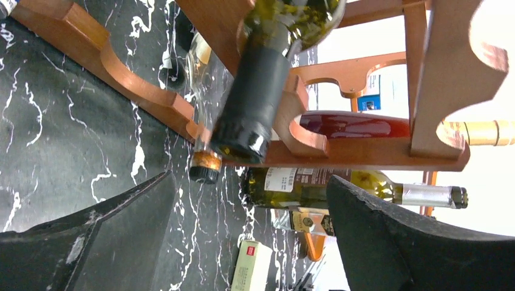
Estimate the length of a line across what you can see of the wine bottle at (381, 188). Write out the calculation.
Physical size ≈ 29.1 cm
Edge pixels: (245, 188), (464, 188)
Apparent size = 464 − 245 = 219 px
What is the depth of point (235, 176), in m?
0.402
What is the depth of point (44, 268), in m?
0.058
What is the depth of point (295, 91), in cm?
17.9
